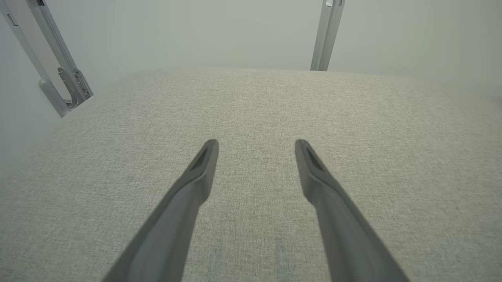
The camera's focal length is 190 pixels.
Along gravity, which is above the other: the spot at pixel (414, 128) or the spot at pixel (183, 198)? spot at pixel (183, 198)
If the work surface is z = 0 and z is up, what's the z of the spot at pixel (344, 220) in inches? 4.2
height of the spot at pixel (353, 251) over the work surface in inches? 4.2
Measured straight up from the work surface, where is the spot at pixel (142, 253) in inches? 4.3
